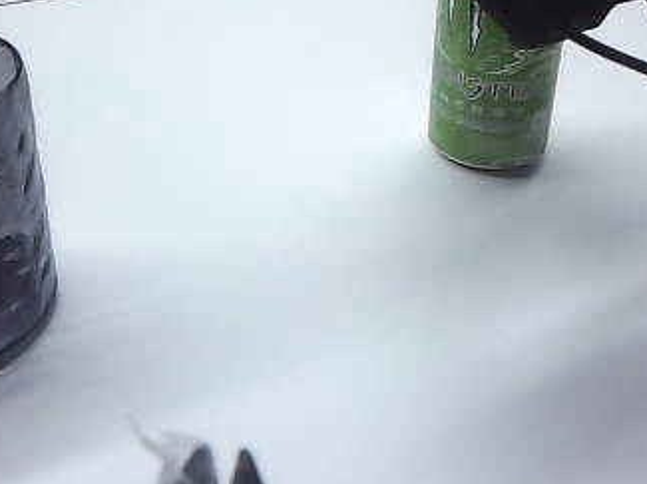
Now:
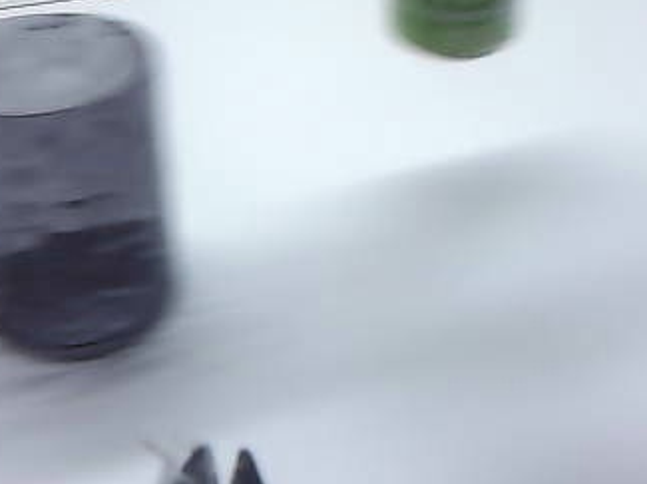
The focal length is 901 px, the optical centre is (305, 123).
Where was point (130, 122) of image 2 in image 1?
[0, 137]
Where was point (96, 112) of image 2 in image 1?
out of view
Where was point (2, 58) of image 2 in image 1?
out of view
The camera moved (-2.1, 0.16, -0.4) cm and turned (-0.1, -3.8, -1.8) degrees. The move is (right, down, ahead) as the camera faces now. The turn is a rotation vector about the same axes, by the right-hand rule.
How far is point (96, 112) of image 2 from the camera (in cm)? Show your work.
In image 1: out of view, so can't triangulate
Depth by eye ≈ 27.2 cm
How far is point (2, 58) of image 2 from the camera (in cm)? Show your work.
In image 1: out of view, so can't triangulate
Depth by eye ≈ 32.0 cm
